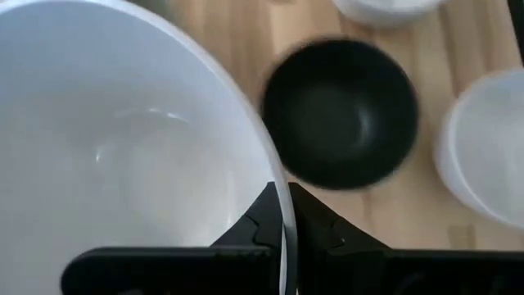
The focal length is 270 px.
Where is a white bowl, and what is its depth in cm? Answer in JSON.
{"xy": [479, 151], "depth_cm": 29.2}
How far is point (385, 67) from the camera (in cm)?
26.6
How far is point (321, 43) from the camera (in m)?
0.265
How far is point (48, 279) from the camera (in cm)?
13.6
